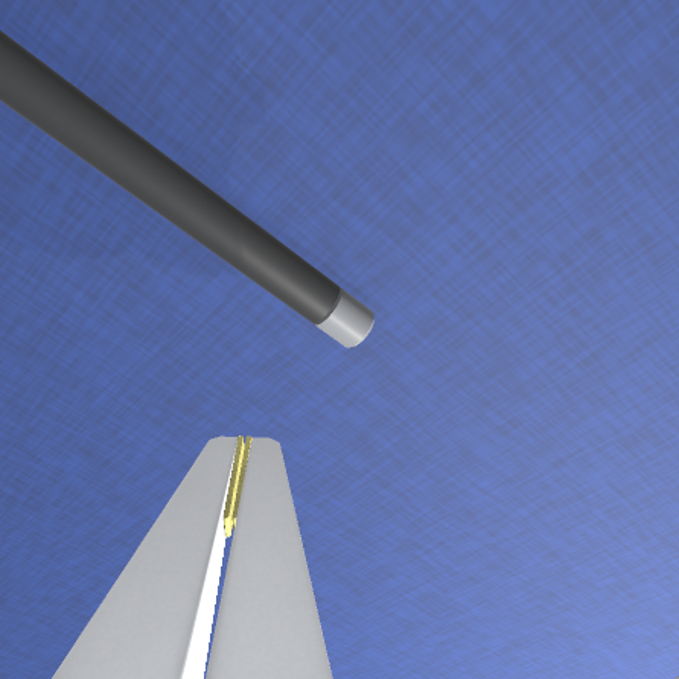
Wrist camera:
**Is the marker located at (130, 160) to the gripper's left or to its right?
(A) right (B) left**
B

**Tell me whether the jaws would still fall short of the marker located at (130, 160) once pushed 2 cm along their axis.
(A) Yes (B) No**
A

**How far are the fingers' ends from pixel (393, 637)?
(A) 20 cm (B) 40 cm (C) 83 cm**
A

**Measure the gap from the fingertips to pixel (270, 433).
(A) 7 cm (B) 12 cm (C) 22 cm**
A

